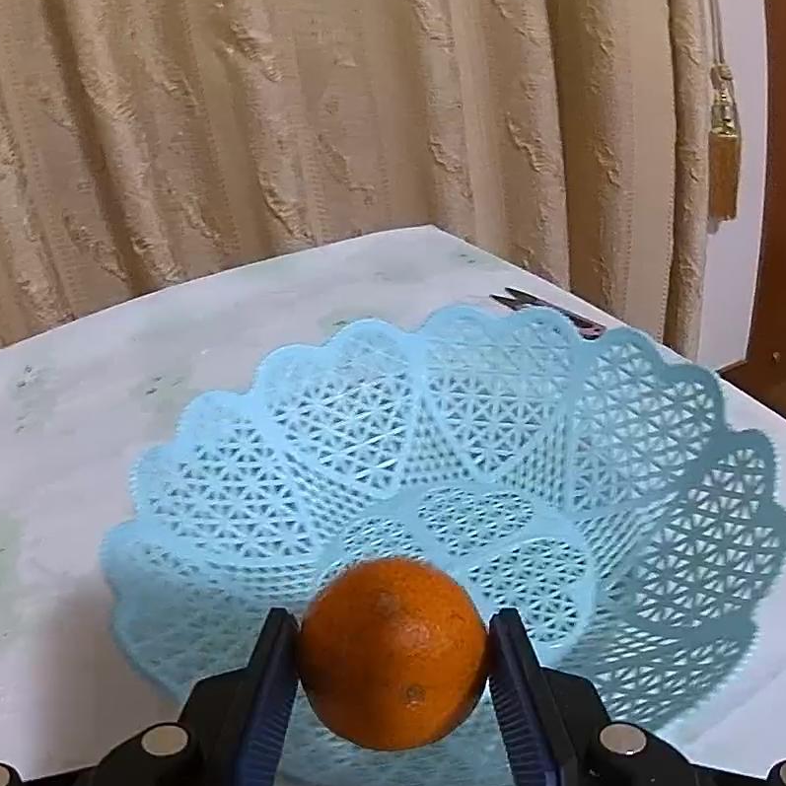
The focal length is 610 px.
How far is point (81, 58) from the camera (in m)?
0.441
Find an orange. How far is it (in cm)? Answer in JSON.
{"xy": [392, 649], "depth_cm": 10.3}
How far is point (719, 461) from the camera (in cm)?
18.4
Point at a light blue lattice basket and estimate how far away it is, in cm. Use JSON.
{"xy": [578, 480], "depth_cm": 23.5}
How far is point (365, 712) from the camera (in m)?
0.104
